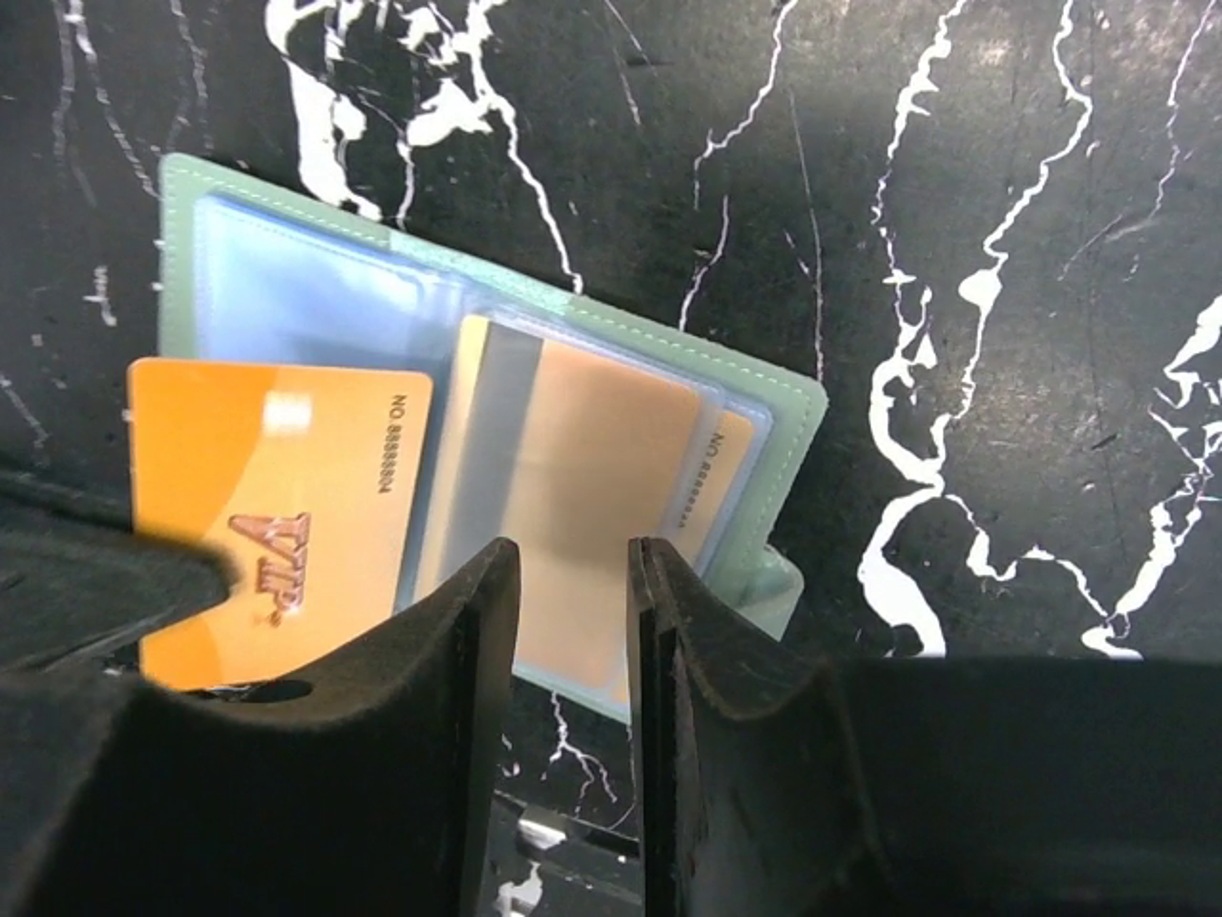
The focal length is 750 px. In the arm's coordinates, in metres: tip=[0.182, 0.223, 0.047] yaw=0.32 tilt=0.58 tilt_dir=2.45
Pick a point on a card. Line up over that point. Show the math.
Card: at (277, 467)
Where the gripper would land: (609, 500)
Offset right in the picture ~ -0.060 m
Offset up in the picture ~ 0.013 m
Picture right, in the arm's axes = (cos(yaw), sin(yaw)) = (cos(0.32), sin(0.32)) = (0.949, 0.315)
Picture up, in the arm's axes = (-sin(yaw), cos(yaw)) = (-0.315, 0.949)
Move = offset right * picture right + offset up * picture up = -0.060 * (0.949, 0.315) + 0.013 * (-0.315, 0.949) = (-0.061, -0.007) m
Goal = tip + move = (0.182, 0.223) + (-0.061, -0.007) = (0.121, 0.216) m
Distance to move = sqrt((-0.061)**2 + (-0.007)**2) = 0.061 m
Lined up before moving (within 0.02 m)? 0.061 >= 0.02, so no
